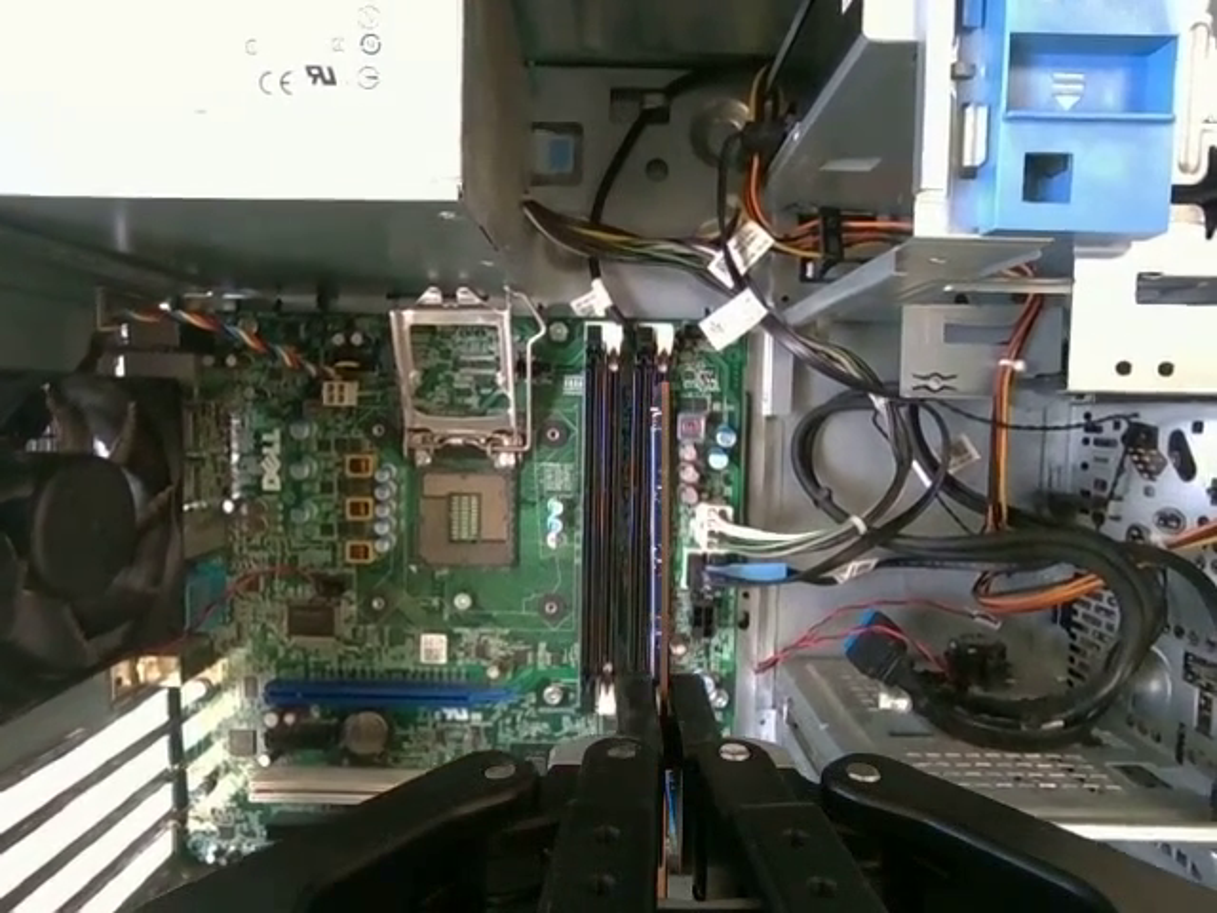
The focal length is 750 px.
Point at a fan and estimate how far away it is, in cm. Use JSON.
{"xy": [90, 508], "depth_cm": 22.7}
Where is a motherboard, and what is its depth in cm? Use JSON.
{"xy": [400, 609], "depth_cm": 32.7}
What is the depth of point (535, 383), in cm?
31.9
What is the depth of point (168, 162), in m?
0.173
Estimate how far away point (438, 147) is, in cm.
17.3
